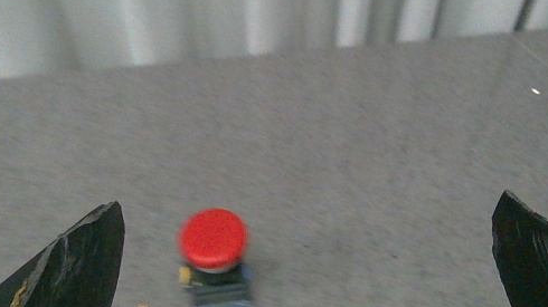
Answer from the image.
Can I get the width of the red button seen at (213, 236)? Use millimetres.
36
